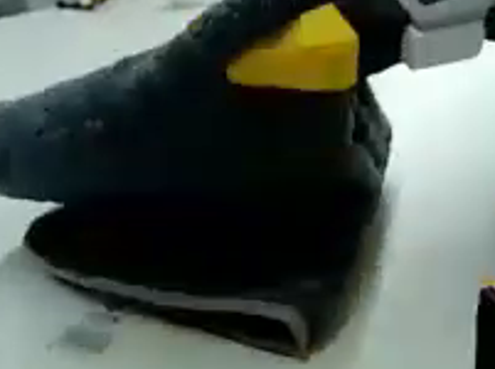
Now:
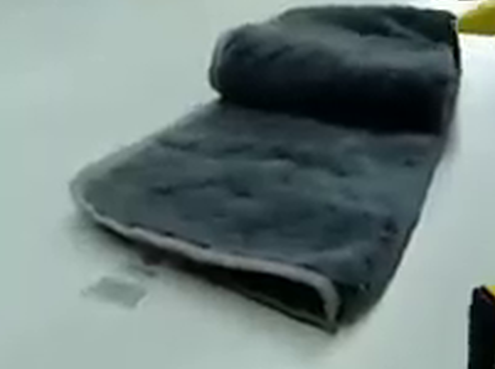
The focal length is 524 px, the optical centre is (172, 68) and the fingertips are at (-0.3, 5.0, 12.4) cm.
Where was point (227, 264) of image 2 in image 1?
[191, 305]
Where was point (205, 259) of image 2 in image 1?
[168, 302]
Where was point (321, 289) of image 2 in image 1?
[289, 320]
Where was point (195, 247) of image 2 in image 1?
[158, 291]
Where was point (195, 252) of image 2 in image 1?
[158, 296]
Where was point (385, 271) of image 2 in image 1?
[353, 298]
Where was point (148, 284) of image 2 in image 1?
[114, 330]
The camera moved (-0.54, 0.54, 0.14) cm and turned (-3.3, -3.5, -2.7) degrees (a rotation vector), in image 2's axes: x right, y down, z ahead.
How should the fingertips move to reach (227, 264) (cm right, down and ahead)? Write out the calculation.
Match in image 1: (191, 305)
Lens distortion: too large to triangulate
Depth ≈ 20.4 cm
Right of the camera ≈ 2.3 cm
Down from the camera ≈ 8.1 cm
From the fingertips = (right, down, depth) − fingertips = (2.3, 8.1, 20.4) − (-0.3, 5.0, 12.4) = (2.6, 3.1, 8.0) cm
Would closing now pinch that exact spot? no
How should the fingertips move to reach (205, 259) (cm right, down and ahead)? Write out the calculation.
Match in image 1: (168, 302)
Lens distortion: too large to triangulate
Depth ≈ 21.0 cm
Right of the camera ≈ 1.4 cm
Down from the camera ≈ 8.1 cm
From the fingertips = (right, down, depth) − fingertips = (1.4, 8.1, 21.0) − (-0.3, 5.0, 12.4) = (1.7, 3.1, 8.6) cm
Would closing now pinch that exact spot? no
